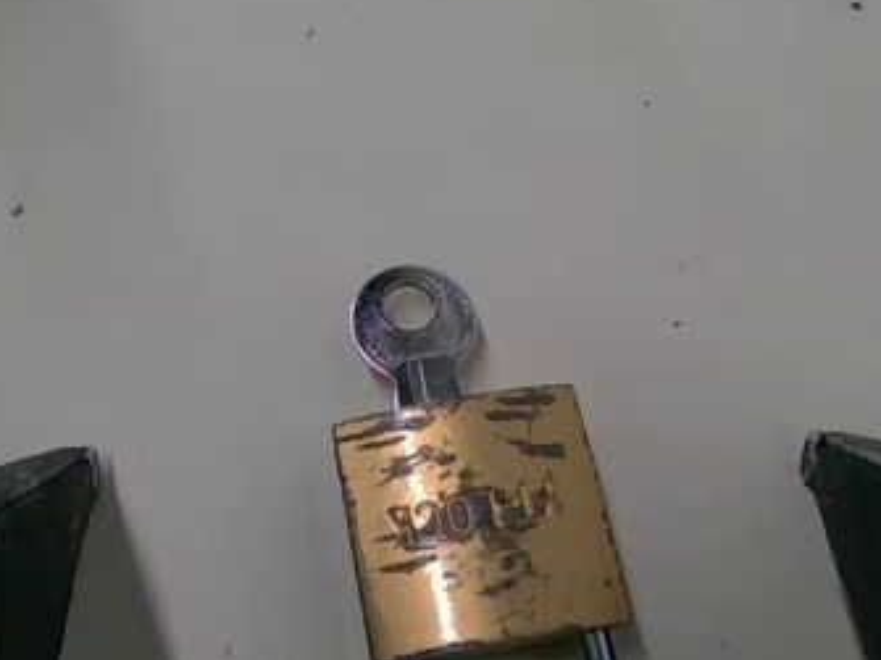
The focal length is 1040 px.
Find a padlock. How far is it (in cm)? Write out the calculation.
Pixel: (482, 540)
Endpoints: (358, 588), (610, 537)
Apparent size = sqrt((610 - 358)^2 + (588 - 537)^2) = 257 px
Real size: about 2.3 cm
Distance from the camera = focal length * real size / apparent size = 1040 * 2.3 / 257 = 9.3 cm
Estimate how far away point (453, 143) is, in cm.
11.8
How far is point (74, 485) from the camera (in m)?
0.09
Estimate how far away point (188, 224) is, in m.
0.12
